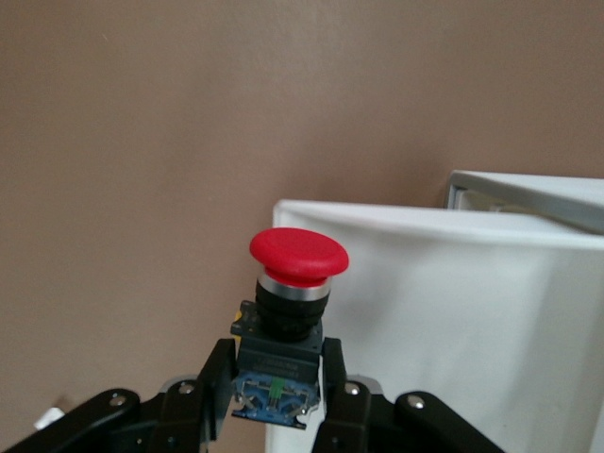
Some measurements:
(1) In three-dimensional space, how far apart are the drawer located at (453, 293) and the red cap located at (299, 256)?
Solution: Best guess: 11.3 cm.
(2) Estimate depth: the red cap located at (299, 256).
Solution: Around 13.7 cm.
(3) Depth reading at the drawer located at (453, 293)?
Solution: About 20.6 cm.
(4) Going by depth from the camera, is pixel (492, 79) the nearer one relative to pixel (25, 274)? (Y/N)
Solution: Y
